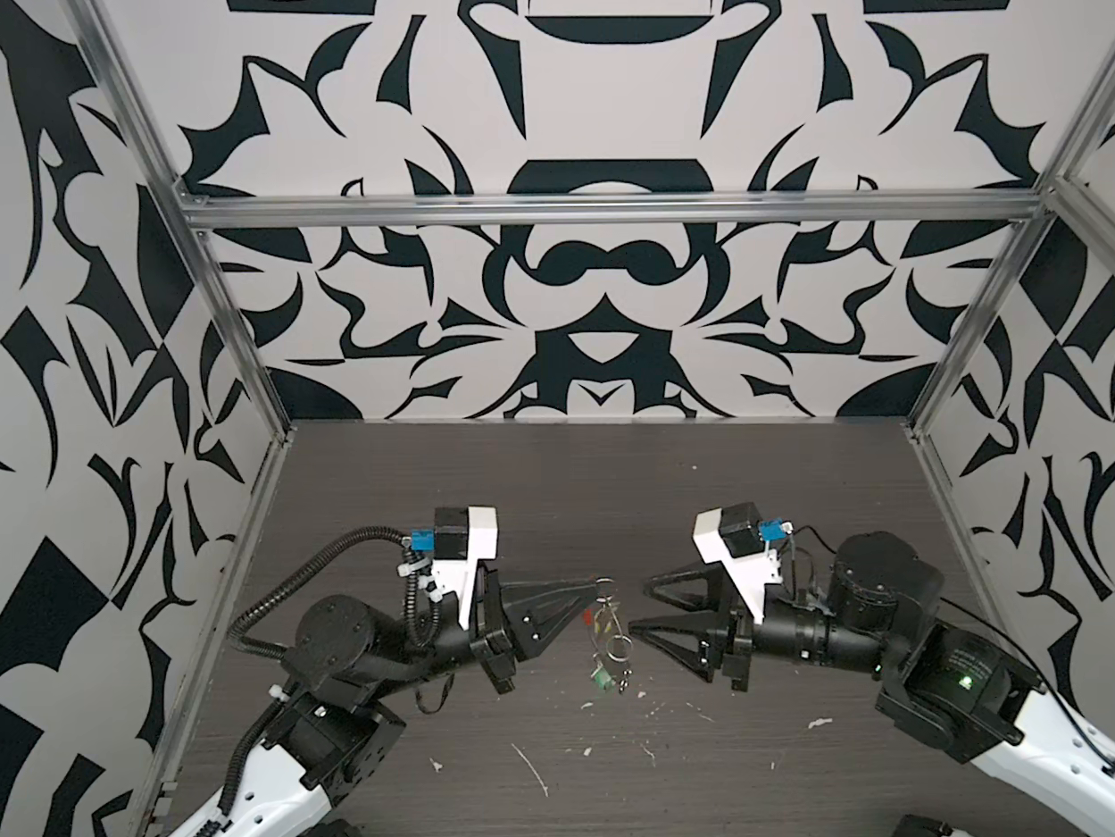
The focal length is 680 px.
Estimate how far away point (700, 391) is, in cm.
123.5
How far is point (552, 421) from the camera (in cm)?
126.2
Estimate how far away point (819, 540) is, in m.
0.565
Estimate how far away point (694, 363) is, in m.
1.189
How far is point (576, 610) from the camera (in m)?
0.550
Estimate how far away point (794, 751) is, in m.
0.864
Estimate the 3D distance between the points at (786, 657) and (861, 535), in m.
0.118
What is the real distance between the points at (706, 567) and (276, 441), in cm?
98.1
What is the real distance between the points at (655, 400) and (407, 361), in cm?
44.8
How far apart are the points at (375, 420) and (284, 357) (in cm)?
19.2
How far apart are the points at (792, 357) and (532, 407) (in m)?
0.472
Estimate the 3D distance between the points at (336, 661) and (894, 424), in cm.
111.4
